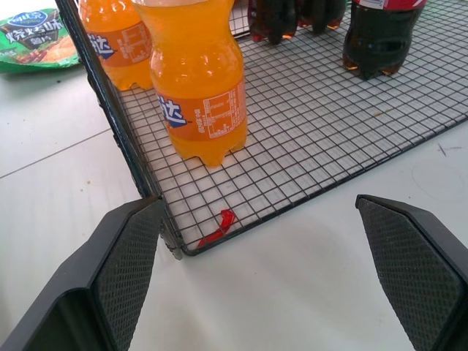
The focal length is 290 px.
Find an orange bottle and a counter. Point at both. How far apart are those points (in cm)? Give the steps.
Orange bottle: at (198, 88), depth ≈ 17.8 cm
Counter: at (307, 293), depth ≈ 15.9 cm
Difference in the image plane ≈ 13.5 cm
Depth difference = 17.8 - 15.9 = 1.9 cm
Total distance = √(difference in the image plane² + depth difference²) = √(13.5² + 1.9²) = 13.6 cm
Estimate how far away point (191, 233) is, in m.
0.196
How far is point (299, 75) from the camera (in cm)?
30.6
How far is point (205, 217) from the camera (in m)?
0.203
